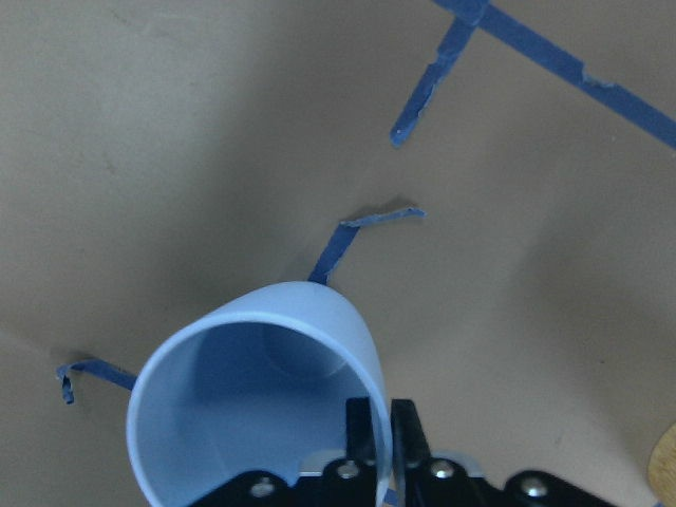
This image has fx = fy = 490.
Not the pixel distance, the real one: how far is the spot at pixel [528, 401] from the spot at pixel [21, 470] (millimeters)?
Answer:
291 mm
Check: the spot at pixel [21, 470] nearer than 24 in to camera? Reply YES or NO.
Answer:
YES
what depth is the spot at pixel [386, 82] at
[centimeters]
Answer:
21.4 cm
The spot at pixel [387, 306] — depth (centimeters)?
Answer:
24.7 cm
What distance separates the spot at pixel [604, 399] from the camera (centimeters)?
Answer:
26.2 cm
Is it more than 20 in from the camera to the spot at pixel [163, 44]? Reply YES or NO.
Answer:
NO
